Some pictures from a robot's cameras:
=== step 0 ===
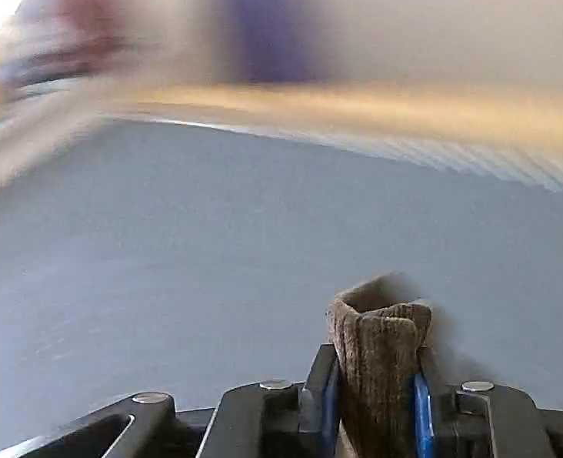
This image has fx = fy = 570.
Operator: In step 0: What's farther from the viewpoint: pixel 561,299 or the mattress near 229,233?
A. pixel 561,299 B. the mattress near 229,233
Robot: B. the mattress near 229,233
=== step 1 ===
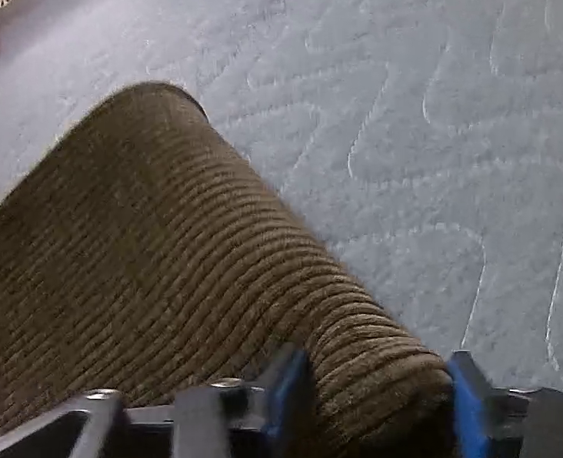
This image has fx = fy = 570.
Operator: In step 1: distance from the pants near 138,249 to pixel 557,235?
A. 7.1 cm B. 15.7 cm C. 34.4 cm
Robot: B. 15.7 cm
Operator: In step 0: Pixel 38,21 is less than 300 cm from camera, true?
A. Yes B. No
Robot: A. Yes
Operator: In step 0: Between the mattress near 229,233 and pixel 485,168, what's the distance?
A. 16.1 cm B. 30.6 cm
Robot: B. 30.6 cm
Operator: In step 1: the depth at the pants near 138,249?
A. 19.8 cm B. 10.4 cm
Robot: A. 19.8 cm
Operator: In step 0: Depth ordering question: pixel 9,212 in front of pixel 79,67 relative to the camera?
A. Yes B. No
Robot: A. Yes
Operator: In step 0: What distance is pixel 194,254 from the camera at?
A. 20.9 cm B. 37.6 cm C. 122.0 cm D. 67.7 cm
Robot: D. 67.7 cm
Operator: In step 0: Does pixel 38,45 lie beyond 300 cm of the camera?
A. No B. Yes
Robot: A. No
